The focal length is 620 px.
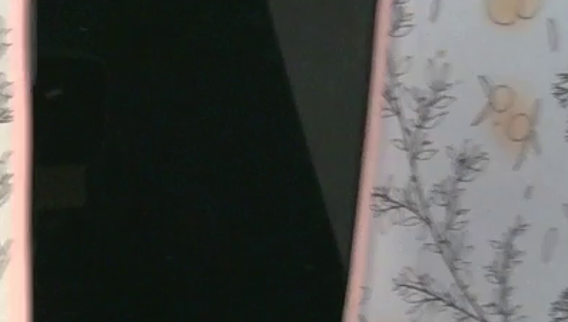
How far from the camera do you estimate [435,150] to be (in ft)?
0.517

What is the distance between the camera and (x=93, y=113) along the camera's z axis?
0.412 ft

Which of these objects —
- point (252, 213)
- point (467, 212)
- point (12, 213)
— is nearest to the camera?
point (12, 213)

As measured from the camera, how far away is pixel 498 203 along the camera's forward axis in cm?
16.6

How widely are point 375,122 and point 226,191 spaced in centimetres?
3.9

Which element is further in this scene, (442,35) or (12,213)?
(442,35)

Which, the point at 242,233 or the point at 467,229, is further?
the point at 467,229

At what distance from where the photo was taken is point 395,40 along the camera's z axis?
0.495ft

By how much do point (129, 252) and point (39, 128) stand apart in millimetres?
33

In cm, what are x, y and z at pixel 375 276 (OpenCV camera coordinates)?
(2.2, 2.9, 15.5)

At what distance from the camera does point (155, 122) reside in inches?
5.15

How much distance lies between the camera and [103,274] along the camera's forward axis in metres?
0.129

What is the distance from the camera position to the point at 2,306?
4.77 inches

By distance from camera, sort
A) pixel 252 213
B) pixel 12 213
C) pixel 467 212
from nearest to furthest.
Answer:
pixel 12 213
pixel 252 213
pixel 467 212

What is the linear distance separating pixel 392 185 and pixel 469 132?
2.3 cm

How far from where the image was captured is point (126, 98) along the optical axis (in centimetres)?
12.8

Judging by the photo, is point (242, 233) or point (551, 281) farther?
point (551, 281)

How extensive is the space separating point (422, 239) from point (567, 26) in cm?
6.2

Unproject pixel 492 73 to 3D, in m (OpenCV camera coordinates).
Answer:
(0.048, -0.020, 0.161)

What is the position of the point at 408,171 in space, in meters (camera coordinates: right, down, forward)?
(0.029, 0.003, 0.155)

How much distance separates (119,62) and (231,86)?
0.025m

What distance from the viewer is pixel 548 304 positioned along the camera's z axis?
0.574 ft

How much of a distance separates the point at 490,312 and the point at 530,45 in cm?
6.7
